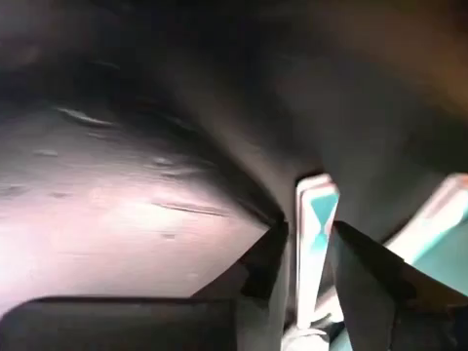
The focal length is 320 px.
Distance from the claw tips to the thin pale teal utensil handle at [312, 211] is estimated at 1.2 cm.
